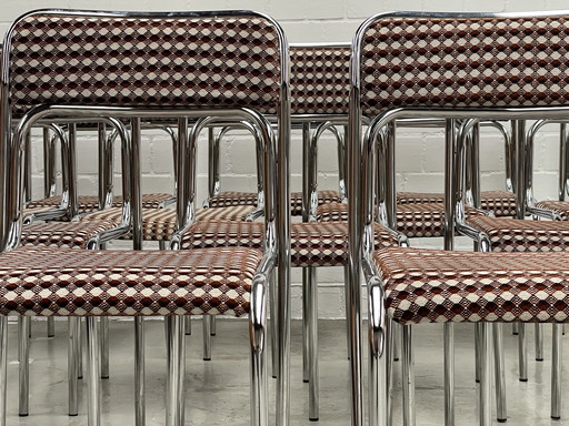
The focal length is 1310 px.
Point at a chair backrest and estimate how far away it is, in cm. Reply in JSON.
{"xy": [320, 79], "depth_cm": 290.6}
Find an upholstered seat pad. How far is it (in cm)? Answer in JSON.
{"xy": [300, 236], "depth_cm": 242.2}
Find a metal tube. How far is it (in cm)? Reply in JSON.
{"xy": [313, 346], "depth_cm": 272.3}
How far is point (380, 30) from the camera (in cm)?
209.5
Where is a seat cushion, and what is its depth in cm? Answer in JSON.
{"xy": [406, 216], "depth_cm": 288.1}
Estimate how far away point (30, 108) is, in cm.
217.4
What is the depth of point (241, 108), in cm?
214.7
